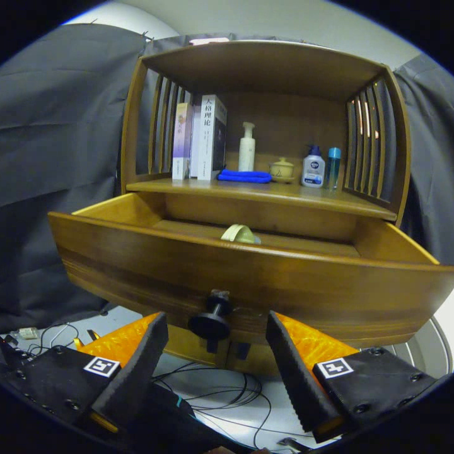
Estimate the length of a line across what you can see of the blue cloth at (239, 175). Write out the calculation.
Actual size: about 13.1 cm
Edges: (219, 174), (271, 178)
Size in pixels = sqrt((271 - 219)^2 + (178 - 174)^2) = 52 px
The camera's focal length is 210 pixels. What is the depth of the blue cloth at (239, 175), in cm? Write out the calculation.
Depth = focal length * actual size / size in pixels = 210 * 13.1 / 52 = 52.9 cm
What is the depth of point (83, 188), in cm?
73.6
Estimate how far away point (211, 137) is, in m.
0.442
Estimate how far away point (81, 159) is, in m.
0.683
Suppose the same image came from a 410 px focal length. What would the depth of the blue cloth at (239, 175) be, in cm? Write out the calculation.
Depth = focal length * actual size / size in pixels = 410 * 13.1 / 52 = 103.3 cm
